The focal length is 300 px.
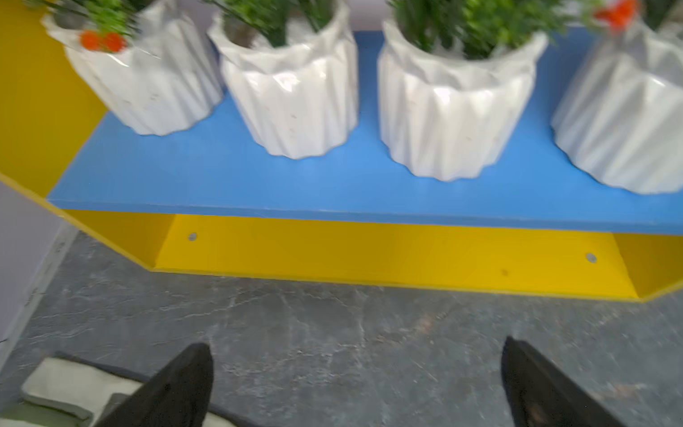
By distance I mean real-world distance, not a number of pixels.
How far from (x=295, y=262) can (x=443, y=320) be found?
0.519ft

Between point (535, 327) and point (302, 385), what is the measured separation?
8.78 inches

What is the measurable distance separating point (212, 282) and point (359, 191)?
217 mm

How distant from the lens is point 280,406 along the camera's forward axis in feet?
0.918

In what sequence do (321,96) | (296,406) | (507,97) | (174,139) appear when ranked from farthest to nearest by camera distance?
1. (296,406)
2. (174,139)
3. (321,96)
4. (507,97)

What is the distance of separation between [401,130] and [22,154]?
0.842 ft

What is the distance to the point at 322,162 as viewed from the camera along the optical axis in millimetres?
223

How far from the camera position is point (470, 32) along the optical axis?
0.420 ft

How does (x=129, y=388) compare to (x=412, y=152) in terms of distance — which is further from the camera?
(x=129, y=388)

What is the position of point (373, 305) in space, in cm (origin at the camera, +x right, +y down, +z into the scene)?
(3.3, 8.6, 31.2)

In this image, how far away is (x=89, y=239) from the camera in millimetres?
377

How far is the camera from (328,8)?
0.180 meters

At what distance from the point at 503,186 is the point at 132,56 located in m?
0.258

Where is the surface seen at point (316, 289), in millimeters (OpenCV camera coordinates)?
(-26, 74, 325)

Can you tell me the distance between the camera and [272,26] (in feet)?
0.537

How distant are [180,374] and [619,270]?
381mm

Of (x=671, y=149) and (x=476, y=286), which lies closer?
(x=671, y=149)

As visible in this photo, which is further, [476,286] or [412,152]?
[476,286]

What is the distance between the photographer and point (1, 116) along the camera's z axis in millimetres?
196

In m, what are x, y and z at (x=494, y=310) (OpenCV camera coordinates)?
(0.151, 0.088, 0.300)

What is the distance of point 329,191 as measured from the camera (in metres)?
0.211

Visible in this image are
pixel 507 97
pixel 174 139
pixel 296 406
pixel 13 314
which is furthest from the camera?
pixel 13 314

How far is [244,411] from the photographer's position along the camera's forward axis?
11.06 inches
